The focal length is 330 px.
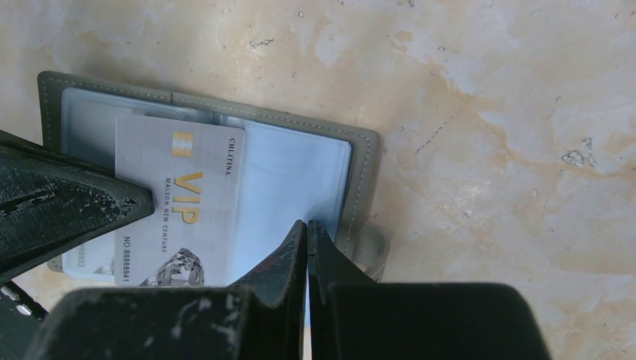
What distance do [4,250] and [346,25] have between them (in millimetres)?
164

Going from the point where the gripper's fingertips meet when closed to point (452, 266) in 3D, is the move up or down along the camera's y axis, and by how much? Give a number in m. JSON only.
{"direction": "down", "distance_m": 0.018}

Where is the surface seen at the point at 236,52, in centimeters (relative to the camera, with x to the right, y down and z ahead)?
(-3.9, -6.1, 15.2)

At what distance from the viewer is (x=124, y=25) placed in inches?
6.46

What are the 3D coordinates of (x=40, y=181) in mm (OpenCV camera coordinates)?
(-108, 0, 124)

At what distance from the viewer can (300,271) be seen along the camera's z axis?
94mm

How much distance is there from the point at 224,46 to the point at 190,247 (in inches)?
3.86

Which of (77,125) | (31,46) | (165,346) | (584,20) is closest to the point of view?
(165,346)

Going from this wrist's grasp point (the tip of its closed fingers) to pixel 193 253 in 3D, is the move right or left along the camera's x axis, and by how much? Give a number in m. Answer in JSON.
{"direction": "left", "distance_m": 0.057}

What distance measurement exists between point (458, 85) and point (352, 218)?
0.238 feet

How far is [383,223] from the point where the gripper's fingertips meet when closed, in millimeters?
34

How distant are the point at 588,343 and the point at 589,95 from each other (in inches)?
4.13

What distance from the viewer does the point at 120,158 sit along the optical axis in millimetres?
145

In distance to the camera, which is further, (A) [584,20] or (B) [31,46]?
(B) [31,46]

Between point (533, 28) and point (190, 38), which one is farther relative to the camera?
point (190, 38)

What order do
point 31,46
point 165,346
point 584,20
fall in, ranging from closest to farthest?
point 165,346 < point 584,20 < point 31,46

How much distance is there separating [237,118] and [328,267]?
0.091 metres

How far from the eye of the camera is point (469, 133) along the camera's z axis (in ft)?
0.441

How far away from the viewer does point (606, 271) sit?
0.433 ft

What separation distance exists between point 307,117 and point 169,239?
8.9 cm

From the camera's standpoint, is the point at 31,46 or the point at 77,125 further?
the point at 31,46

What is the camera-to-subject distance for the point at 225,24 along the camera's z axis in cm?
15.1

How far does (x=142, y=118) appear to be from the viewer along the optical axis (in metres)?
0.144

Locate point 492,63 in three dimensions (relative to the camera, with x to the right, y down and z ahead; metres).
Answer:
(0.069, -0.047, 0.128)

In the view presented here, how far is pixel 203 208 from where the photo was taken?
154 millimetres

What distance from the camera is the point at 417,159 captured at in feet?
0.465

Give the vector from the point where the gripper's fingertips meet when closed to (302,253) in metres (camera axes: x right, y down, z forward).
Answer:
(-0.001, 0.003, -0.043)
